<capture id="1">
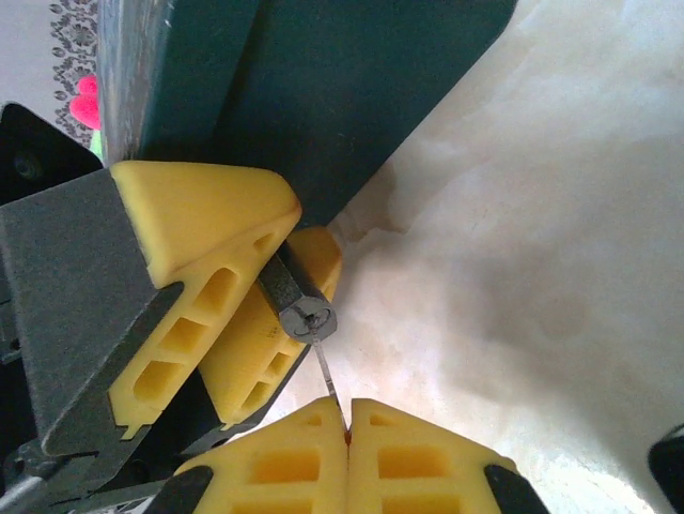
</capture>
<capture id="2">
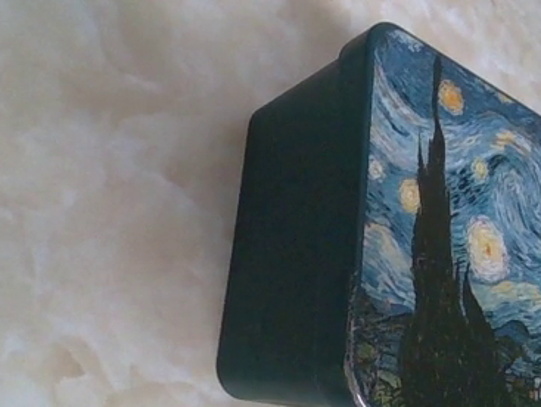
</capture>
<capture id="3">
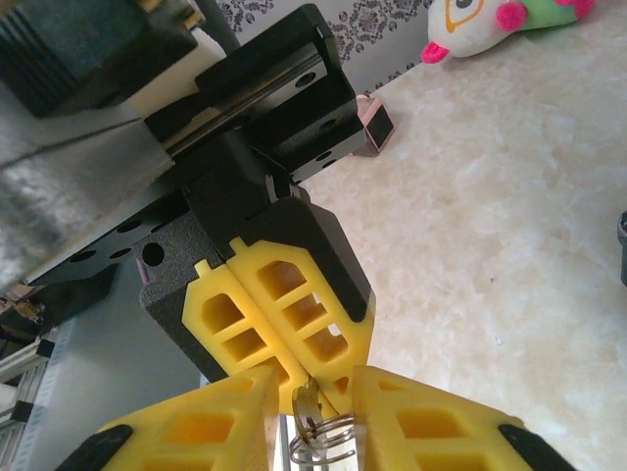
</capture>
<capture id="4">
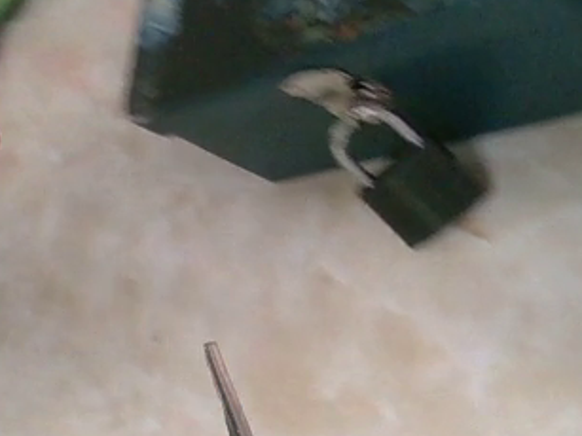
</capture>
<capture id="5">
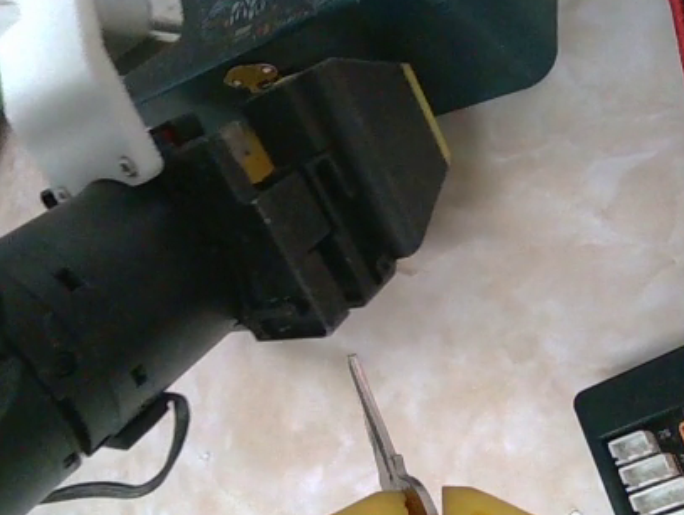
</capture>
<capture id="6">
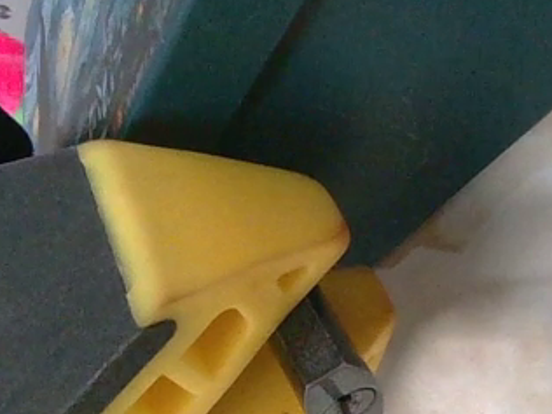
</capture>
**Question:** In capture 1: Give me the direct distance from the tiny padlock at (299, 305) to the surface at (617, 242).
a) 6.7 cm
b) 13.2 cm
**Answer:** a

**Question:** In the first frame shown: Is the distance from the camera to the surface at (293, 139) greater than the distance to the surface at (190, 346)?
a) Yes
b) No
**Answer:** a

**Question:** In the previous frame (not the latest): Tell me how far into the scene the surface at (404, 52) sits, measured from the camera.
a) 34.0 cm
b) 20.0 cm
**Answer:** b

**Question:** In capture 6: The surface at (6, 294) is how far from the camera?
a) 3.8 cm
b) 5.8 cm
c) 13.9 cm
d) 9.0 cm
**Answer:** d

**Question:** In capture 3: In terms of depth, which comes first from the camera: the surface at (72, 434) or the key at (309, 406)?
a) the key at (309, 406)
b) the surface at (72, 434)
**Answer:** a

